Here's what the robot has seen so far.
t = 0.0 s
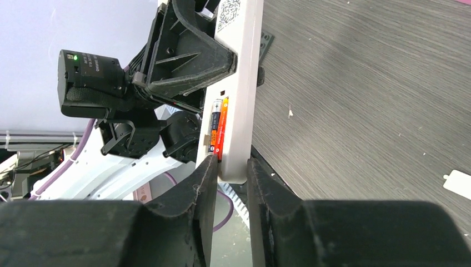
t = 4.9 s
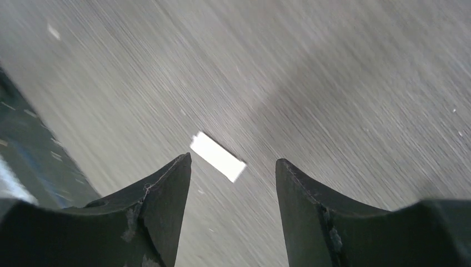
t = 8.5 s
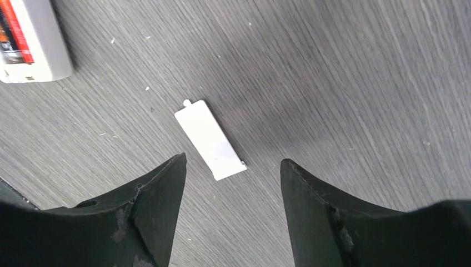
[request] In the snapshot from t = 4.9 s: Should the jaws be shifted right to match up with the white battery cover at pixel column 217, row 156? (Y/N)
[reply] N
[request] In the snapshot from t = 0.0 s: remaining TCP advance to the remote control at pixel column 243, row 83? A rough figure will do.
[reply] Roughly 0.04 meters ahead of the tips.
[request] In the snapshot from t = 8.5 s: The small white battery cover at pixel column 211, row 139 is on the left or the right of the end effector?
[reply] Pretty sure it's left.
